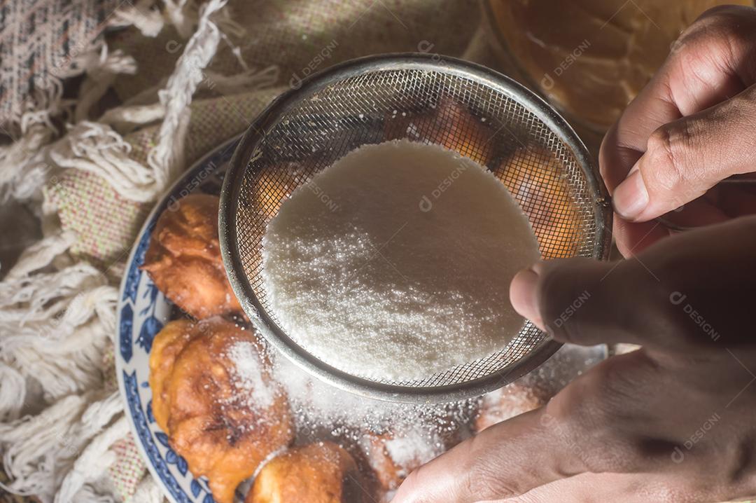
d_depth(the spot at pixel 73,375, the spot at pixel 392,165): 0.067m
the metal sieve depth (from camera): 0.391m
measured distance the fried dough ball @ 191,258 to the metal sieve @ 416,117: 0.105m
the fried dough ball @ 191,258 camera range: 0.396m
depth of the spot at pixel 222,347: 0.388m
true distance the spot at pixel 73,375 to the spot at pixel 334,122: 0.154m
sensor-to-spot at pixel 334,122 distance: 0.382m
